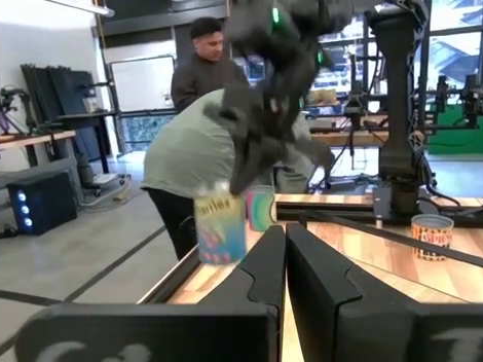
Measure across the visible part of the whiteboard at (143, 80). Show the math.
True size ≈ 73.3 cm
Edges: (142, 58), (146, 109)
Apparent size = √((146 − 142)² + (109 − 58)²) = 51 px
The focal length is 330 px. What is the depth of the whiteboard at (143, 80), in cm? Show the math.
Distance from the camera = focal length × true size ÷ apparent size = 330 × 73.3 ÷ 51 = 474.3 cm
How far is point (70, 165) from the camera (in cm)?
337.7
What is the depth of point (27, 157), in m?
3.455
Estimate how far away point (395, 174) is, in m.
0.671
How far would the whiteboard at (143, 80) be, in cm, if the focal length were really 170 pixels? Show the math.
Distance from the camera = focal length × true size ÷ apparent size = 170 × 73.3 ÷ 51 = 244.3 cm
